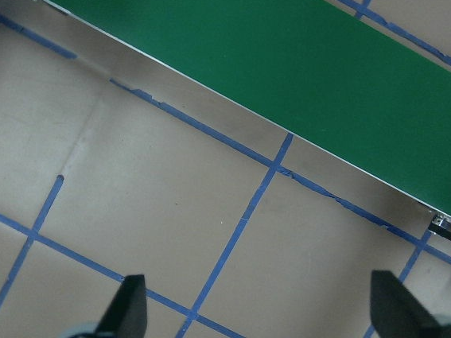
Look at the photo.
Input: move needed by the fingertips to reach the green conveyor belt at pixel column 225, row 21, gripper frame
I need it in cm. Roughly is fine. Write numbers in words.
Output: Two centimetres left, seventeen centimetres up, twenty-seven centimetres forward
